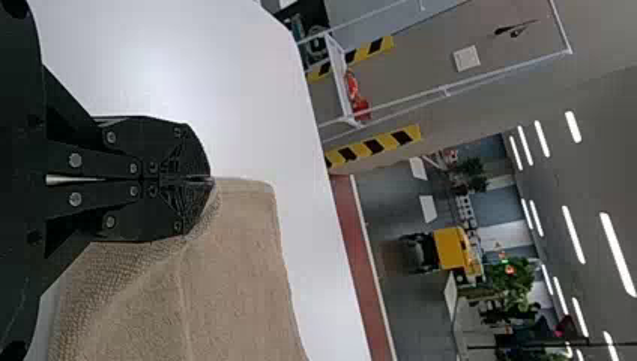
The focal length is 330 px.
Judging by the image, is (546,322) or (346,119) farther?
(546,322)

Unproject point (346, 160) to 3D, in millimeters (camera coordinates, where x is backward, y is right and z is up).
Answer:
(-2227, 188, 129)

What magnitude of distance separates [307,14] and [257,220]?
2465 millimetres

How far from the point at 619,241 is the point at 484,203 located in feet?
28.865

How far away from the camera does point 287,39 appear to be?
0.537m

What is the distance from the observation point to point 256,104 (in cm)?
40.8

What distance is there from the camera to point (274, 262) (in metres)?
0.344

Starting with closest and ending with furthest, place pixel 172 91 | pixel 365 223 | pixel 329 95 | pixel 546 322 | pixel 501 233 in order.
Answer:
pixel 172 91
pixel 329 95
pixel 365 223
pixel 546 322
pixel 501 233

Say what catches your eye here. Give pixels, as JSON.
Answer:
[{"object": "towel", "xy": [226, 277]}]

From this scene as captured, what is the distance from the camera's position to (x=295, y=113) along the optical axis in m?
0.493

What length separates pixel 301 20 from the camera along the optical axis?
2459 mm

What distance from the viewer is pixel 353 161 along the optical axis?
2.370 metres

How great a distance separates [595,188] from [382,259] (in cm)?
407.2

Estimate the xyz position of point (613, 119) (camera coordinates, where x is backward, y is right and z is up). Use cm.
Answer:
(-388.3, 355.6, 71.7)

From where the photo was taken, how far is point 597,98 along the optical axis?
2.028m

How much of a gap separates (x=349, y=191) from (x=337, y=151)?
87.5cm

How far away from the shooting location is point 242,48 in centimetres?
41.4

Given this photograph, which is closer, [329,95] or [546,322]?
[329,95]
